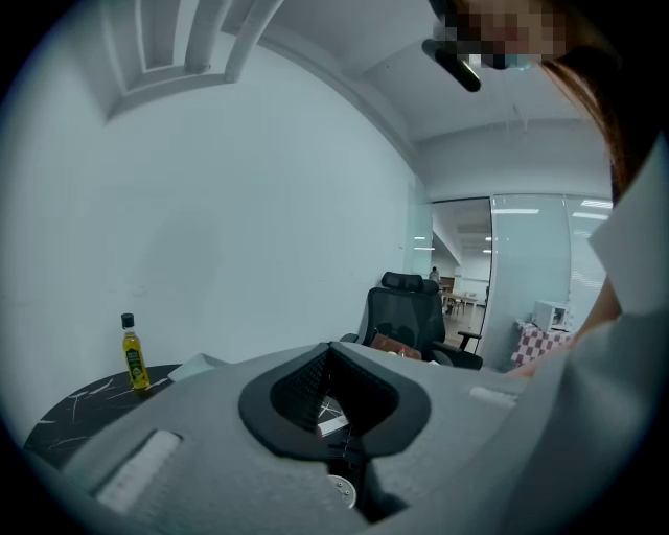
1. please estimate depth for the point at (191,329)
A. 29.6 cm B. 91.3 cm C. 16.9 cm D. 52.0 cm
D
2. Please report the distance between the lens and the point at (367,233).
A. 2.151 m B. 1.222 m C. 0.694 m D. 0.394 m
B
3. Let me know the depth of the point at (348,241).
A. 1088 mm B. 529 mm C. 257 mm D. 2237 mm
A
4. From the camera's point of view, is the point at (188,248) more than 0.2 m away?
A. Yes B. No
A
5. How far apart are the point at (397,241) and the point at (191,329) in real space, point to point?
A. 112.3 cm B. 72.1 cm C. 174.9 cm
C
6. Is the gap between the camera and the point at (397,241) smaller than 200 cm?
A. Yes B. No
A
